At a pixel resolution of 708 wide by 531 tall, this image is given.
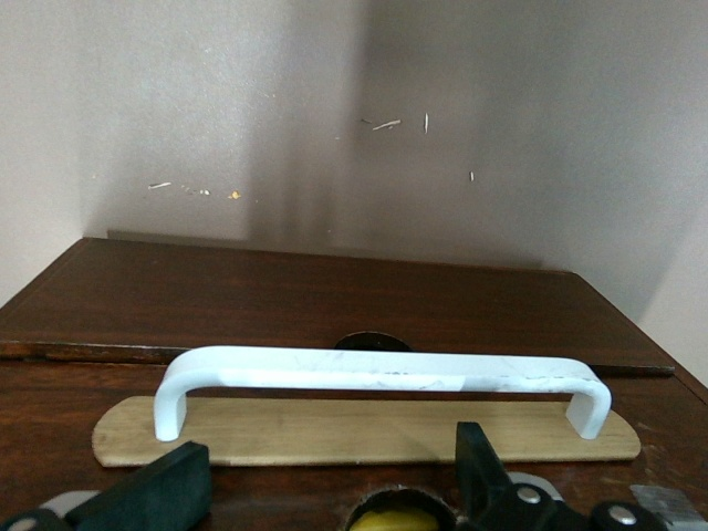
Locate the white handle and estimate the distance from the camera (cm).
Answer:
(381, 371), 13.9 cm

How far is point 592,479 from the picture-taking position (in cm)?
15.5

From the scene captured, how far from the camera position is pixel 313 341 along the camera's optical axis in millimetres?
198

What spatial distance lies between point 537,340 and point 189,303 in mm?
179

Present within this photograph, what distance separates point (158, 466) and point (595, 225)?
30.5cm

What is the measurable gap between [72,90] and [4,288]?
0.461 feet

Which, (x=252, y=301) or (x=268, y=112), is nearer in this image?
(x=252, y=301)

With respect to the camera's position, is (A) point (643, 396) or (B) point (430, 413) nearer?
(B) point (430, 413)

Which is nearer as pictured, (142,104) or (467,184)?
(142,104)

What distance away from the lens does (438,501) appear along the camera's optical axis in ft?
0.44

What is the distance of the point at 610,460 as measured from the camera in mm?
163

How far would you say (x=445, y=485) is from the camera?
5.67 inches

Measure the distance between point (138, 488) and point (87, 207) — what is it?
20.4 cm

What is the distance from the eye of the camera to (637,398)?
20.0 cm

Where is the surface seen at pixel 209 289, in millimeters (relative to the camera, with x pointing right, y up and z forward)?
(-78, -10, 226)

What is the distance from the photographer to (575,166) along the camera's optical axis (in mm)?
282

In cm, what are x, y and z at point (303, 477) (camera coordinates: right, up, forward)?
(-1.8, -6.8, 13.9)

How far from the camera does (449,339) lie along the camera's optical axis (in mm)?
215

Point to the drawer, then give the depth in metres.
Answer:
(331, 299), 0.234 metres
